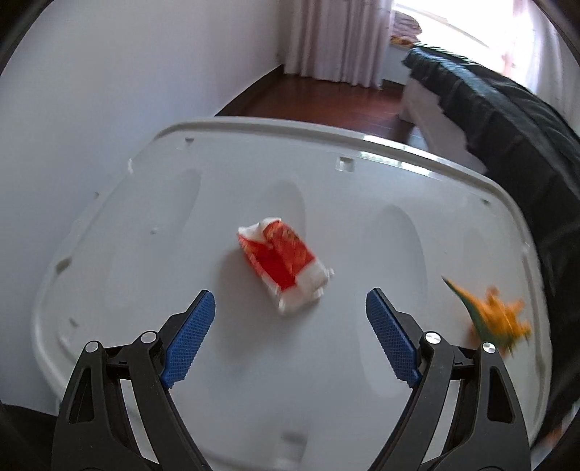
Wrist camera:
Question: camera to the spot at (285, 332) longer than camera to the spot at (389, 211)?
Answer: no

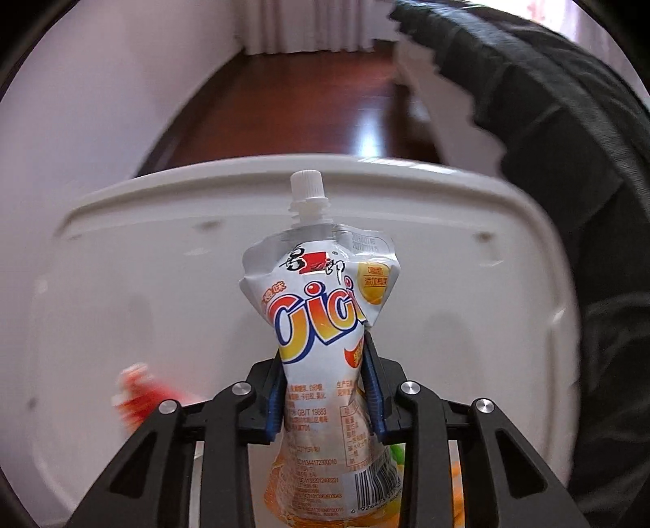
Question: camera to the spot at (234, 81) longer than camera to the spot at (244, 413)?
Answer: yes

